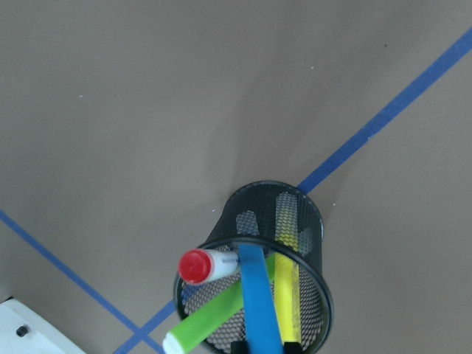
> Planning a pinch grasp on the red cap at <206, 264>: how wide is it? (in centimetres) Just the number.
1.6
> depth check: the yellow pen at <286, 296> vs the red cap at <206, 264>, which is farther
yellow pen
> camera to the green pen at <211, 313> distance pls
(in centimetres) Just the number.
16.7
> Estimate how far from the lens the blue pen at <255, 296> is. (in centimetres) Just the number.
16.2
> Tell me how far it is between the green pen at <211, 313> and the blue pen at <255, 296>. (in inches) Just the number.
1.0
